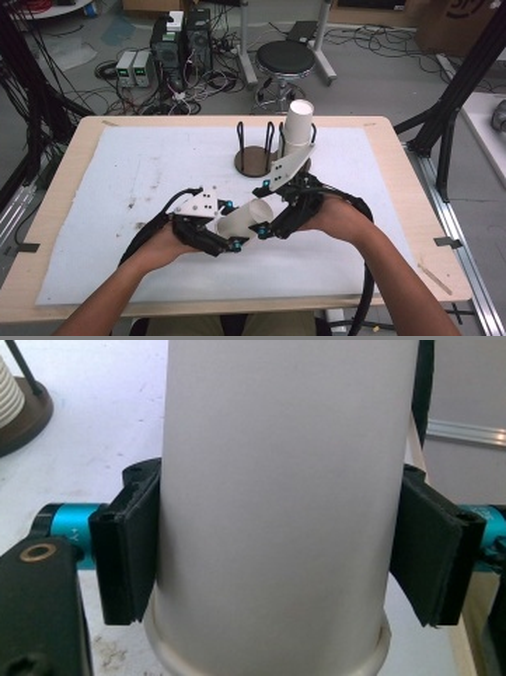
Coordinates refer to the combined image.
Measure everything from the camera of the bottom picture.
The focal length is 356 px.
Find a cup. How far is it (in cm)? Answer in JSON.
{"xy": [281, 480], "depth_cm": 6.9}
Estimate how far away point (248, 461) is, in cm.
6.9
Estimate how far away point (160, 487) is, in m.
0.090
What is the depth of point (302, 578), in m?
0.074
